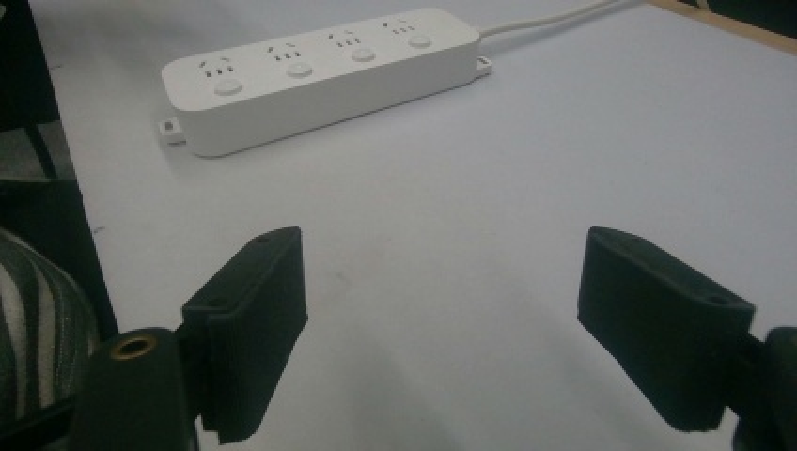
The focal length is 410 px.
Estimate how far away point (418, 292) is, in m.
0.177
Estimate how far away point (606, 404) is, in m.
0.145
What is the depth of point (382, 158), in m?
0.238
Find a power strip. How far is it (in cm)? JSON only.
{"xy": [256, 93], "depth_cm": 22.7}
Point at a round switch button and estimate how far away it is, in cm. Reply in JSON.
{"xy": [228, 87], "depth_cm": 22.7}
